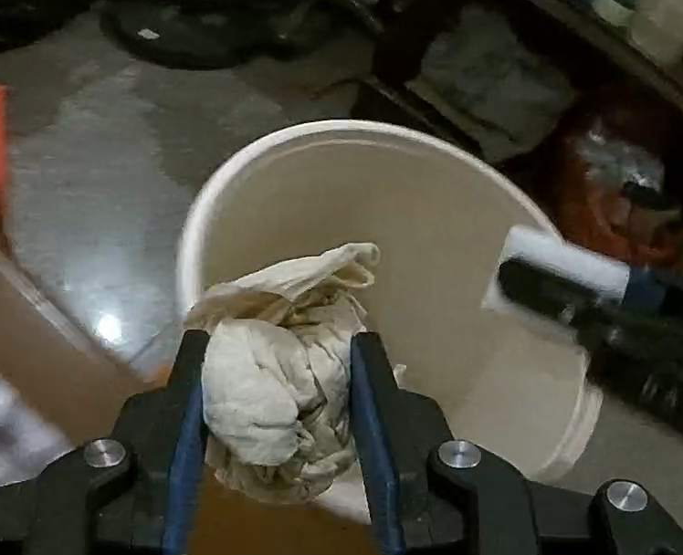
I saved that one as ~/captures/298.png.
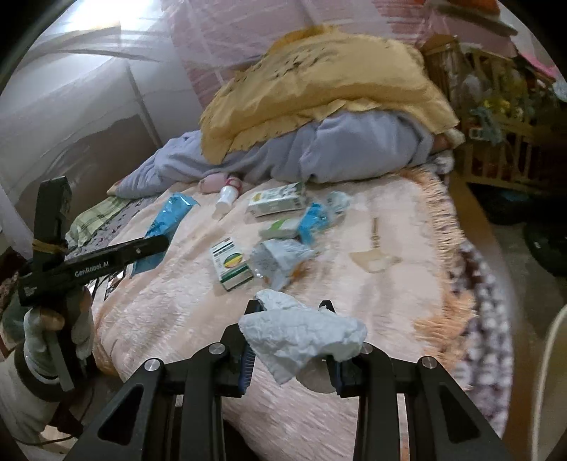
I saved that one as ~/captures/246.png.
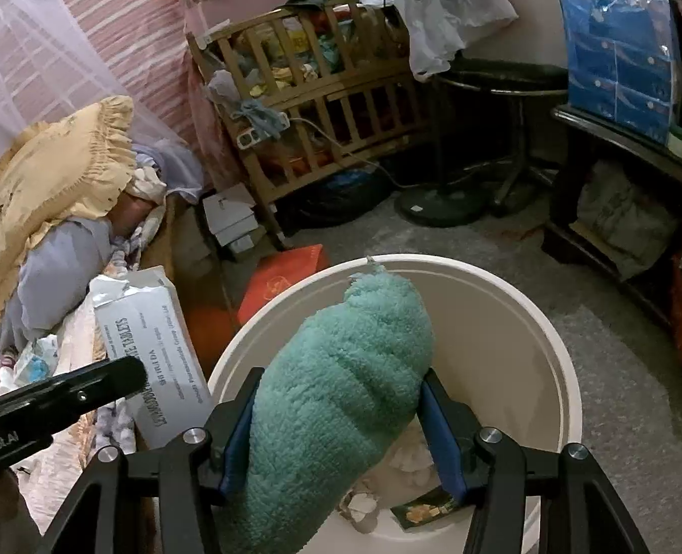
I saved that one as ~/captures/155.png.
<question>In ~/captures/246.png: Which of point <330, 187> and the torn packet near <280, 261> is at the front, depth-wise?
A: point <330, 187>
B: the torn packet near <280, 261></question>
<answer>B: the torn packet near <280, 261></answer>
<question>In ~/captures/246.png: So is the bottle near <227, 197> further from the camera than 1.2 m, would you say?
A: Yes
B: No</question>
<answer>B: No</answer>
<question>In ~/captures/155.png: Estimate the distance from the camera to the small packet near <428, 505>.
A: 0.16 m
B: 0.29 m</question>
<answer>B: 0.29 m</answer>
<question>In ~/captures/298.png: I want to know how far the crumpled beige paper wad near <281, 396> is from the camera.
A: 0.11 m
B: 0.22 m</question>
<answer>A: 0.11 m</answer>
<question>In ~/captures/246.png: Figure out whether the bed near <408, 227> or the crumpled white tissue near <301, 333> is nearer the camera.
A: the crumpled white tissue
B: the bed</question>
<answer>A: the crumpled white tissue</answer>
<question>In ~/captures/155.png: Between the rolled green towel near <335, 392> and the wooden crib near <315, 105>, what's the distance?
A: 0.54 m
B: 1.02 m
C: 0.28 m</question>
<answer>B: 1.02 m</answer>
